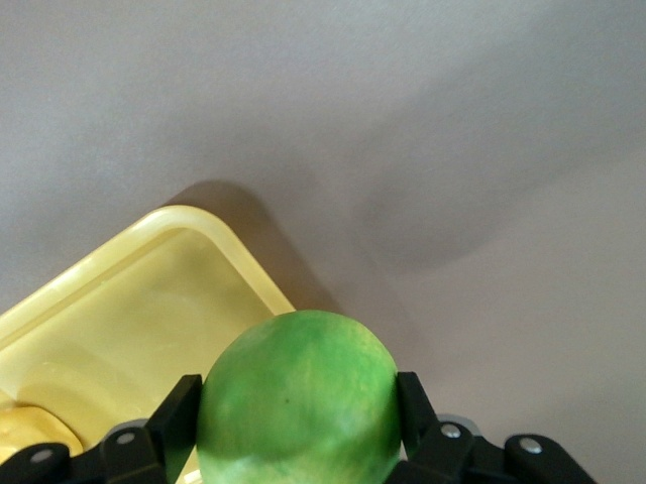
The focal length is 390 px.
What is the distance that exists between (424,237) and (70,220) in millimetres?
243

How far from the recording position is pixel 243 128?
0.24m

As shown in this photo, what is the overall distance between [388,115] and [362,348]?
14.9 cm

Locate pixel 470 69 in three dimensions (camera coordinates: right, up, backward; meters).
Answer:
(0.085, 0.102, -0.226)

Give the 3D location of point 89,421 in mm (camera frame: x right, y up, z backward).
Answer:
(-209, -159, -343)

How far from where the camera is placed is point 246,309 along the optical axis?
0.29 m

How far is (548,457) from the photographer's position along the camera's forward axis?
95mm

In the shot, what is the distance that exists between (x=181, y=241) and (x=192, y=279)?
0.03m

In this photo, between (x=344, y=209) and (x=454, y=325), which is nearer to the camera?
(x=344, y=209)

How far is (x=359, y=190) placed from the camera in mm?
256

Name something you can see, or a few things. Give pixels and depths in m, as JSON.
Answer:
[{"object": "apple", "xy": [298, 397], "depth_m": 0.125}, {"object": "tray", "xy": [121, 293], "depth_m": 0.285}]

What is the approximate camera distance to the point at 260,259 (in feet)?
0.91

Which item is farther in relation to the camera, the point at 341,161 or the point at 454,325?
the point at 454,325

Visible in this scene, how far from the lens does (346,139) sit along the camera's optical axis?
24.3cm

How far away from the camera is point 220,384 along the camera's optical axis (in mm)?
134

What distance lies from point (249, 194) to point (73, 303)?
16.0 centimetres

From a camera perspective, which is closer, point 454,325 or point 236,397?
point 236,397

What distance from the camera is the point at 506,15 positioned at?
21.4 centimetres
